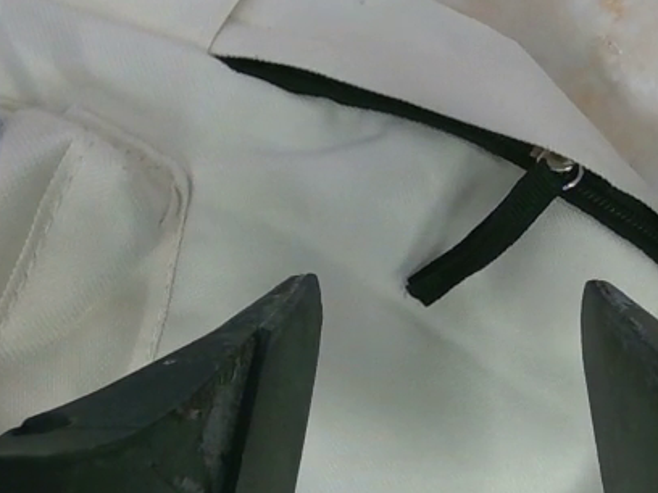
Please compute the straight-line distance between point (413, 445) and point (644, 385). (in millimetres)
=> 104
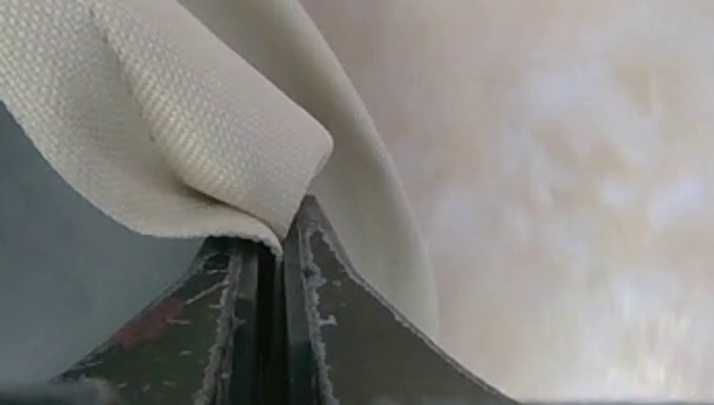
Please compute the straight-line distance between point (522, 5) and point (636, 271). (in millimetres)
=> 66
